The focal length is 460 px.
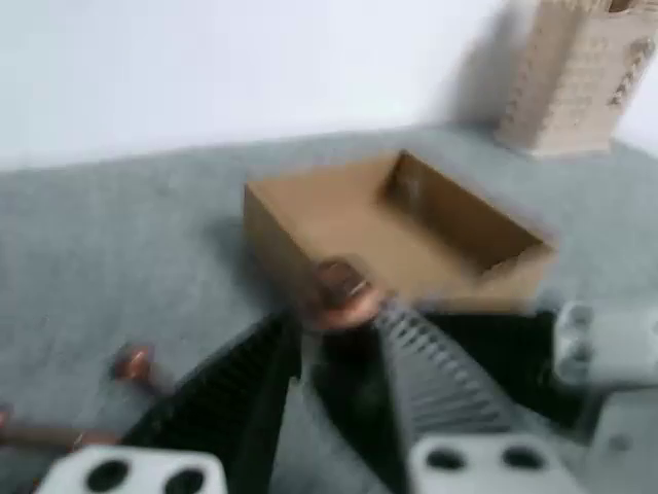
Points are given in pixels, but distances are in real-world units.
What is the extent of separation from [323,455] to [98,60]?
384mm

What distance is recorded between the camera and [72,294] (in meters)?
0.294

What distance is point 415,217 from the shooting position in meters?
0.408

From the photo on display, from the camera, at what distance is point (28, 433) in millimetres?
215

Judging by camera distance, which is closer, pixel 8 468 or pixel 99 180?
pixel 8 468

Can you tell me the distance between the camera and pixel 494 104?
2.344ft

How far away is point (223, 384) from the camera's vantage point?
96 millimetres

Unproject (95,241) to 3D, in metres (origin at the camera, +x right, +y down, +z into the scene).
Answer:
(-0.172, -0.004, 0.342)

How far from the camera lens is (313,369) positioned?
0.121m

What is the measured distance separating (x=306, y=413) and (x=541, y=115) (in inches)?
18.97

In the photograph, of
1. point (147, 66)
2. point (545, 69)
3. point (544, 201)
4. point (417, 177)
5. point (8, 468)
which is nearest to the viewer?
point (8, 468)

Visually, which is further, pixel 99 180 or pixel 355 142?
pixel 355 142

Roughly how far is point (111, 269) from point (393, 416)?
11.18 inches

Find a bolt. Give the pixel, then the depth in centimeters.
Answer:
(339, 287), 11.4 centimeters

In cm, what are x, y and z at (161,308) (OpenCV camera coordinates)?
(-10.6, 3.8, 29.4)

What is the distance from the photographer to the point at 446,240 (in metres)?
0.388

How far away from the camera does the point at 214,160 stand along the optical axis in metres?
0.468

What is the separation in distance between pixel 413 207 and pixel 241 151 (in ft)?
0.650
